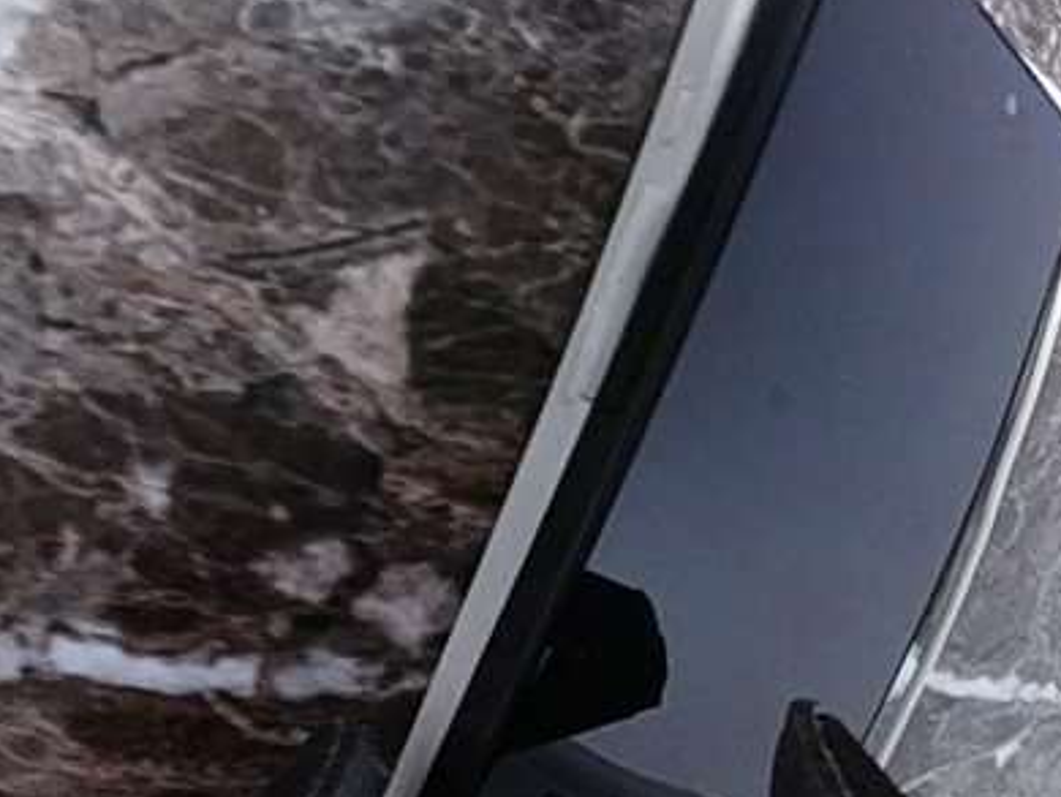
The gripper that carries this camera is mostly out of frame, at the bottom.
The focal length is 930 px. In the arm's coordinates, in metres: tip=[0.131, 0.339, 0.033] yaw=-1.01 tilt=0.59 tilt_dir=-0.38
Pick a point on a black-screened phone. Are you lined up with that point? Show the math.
Black-screened phone: at (850, 371)
Where the gripper would land: (545, 728)
Offset right in the picture: about 0.043 m
Offset up in the picture: about 0.039 m
Picture right, in the arm's axes = (cos(yaw), sin(yaw)) = (cos(-1.01), sin(-1.01)) = (0.532, -0.847)
Picture up, in the arm's axes = (-sin(yaw), cos(yaw)) = (0.847, 0.532)
Move = offset right * picture right + offset up * picture up = 0.043 * (0.532, -0.847) + 0.039 * (0.847, 0.532) = (0.056, -0.016) m
Goal = tip + move = (0.131, 0.339) + (0.056, -0.016) = (0.187, 0.323) m
Distance to move = sqrt(0.056^2 + (-0.016)^2) = 0.058 m
Lined up (within 0.02 m)? 0.058 >= 0.02, so no
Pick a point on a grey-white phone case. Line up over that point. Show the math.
Grey-white phone case: at (608, 306)
Where the gripper would land: (545, 728)
Offset right in the picture: about 0.012 m
Offset up in the picture: about 0.048 m
Picture right, in the arm's axes = (cos(yaw), sin(yaw)) = (cos(-1.01), sin(-1.01)) = (0.532, -0.847)
Picture up, in the arm's axes = (-sin(yaw), cos(yaw)) = (0.847, 0.532)
Move = offset right * picture right + offset up * picture up = 0.012 * (0.532, -0.847) + 0.048 * (0.847, 0.532) = (0.047, 0.015) m
Goal = tip + move = (0.131, 0.339) + (0.047, 0.015) = (0.178, 0.354) m
Distance to move = sqrt(0.047^2 + 0.015^2) = 0.049 m
Lined up before moving (within 0.02 m)? 0.049 >= 0.02, so no
